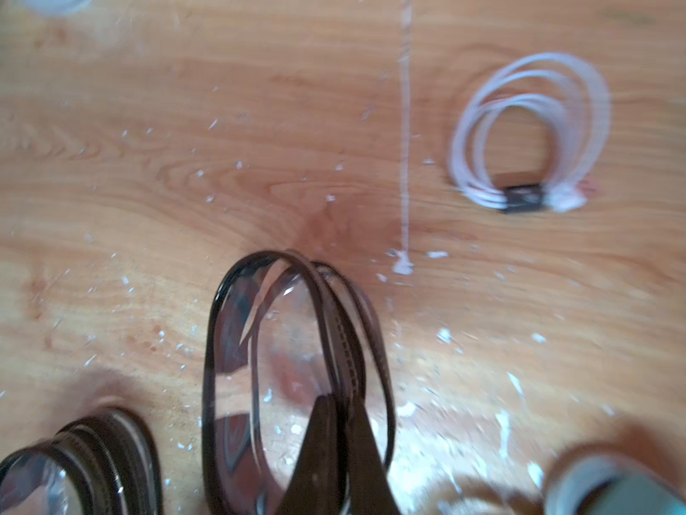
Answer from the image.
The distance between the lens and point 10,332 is 0.194 m.
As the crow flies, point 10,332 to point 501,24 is 0.364 m.
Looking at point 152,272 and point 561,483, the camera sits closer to point 561,483.
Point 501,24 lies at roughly 0.171 m from the camera.
